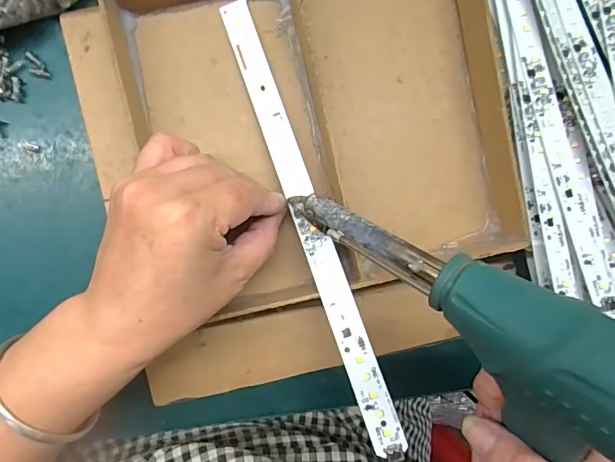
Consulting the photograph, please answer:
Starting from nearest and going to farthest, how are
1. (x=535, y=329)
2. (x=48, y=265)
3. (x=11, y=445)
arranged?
(x=535, y=329) → (x=11, y=445) → (x=48, y=265)

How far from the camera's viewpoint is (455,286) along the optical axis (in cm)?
17.9

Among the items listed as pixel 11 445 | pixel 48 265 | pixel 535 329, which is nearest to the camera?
pixel 535 329

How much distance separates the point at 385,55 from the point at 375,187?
86 millimetres

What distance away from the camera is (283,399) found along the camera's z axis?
29.3 cm

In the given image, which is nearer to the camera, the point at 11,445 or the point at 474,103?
the point at 11,445

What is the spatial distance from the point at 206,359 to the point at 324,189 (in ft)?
0.44

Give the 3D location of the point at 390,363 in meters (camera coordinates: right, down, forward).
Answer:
(0.059, 0.094, 0.311)

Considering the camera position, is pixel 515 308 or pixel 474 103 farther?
pixel 474 103

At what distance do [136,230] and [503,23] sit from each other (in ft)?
0.82

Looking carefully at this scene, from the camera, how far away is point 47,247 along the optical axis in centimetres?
27.9

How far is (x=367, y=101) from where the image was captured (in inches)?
11.54

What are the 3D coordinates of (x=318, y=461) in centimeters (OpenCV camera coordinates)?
(0.7, 14.7, 27.7)

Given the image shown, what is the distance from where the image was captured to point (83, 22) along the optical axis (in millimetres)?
280

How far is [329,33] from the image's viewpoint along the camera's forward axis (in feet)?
0.95

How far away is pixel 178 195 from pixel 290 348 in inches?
5.50

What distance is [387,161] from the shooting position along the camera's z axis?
29.6cm

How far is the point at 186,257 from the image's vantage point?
19.4cm

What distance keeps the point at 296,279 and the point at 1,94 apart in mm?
219

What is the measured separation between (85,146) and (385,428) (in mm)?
250

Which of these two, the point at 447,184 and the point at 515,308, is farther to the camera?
the point at 447,184

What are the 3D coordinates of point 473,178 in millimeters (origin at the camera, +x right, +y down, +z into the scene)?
(111, -35, 301)

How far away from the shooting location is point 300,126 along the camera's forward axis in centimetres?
29.0
